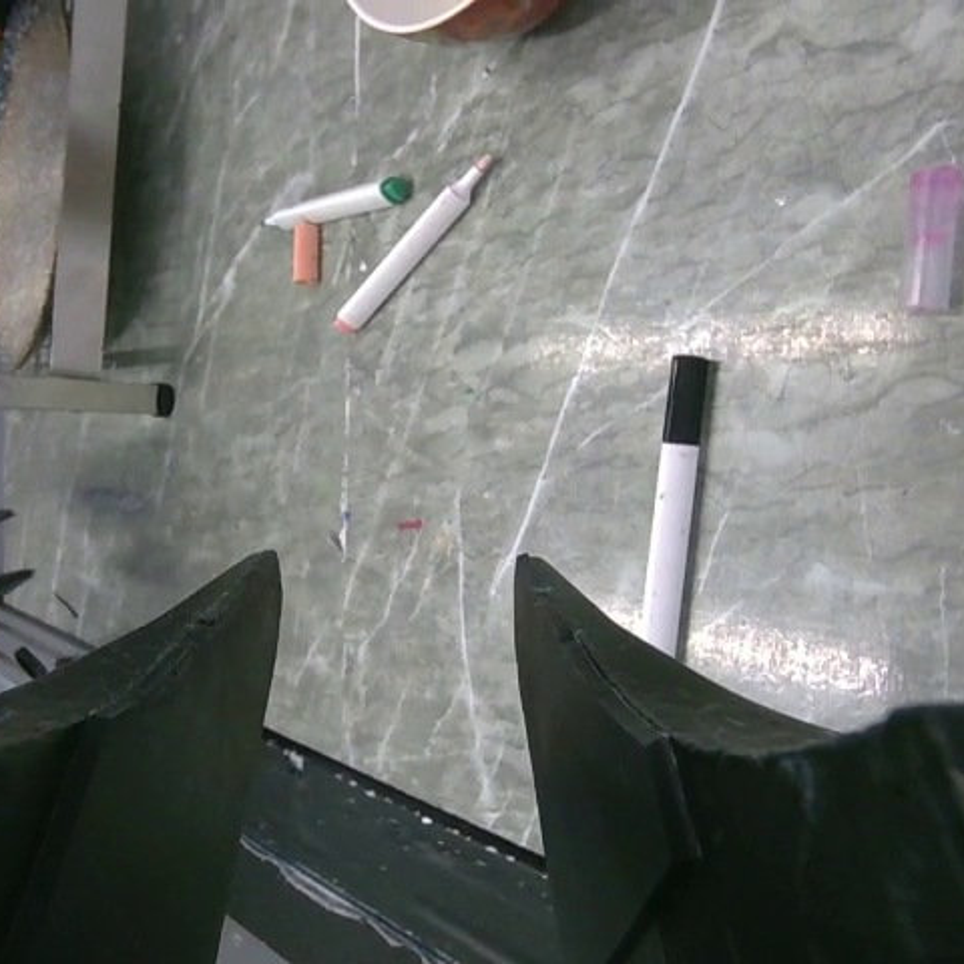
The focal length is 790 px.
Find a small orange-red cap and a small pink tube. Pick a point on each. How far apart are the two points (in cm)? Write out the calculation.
Small orange-red cap: pixel (306, 252), depth ≈ 41.3 cm
Small pink tube: pixel (934, 209), depth ≈ 22.1 cm
Difference in the image plane ≈ 21.0 cm
Depth difference = 41.3 - 22.1 = 19.2 cm
Total distance = √(difference in the image plane² + depth difference²) = √(21.0² + 19.2²) = 28.5 cm
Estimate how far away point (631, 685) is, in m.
0.09
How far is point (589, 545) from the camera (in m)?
0.31
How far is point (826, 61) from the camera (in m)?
0.24
